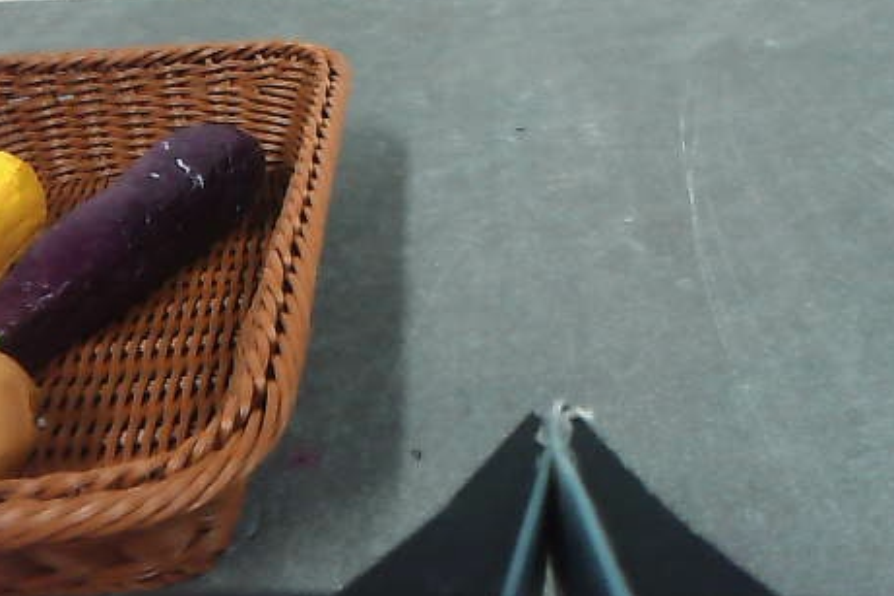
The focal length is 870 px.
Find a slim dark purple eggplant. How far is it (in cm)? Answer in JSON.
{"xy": [183, 197], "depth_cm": 33.4}
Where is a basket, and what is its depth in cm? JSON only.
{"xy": [165, 410], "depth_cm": 28.7}
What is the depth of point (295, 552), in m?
0.257
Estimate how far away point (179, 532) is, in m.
0.223
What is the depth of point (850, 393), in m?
0.315
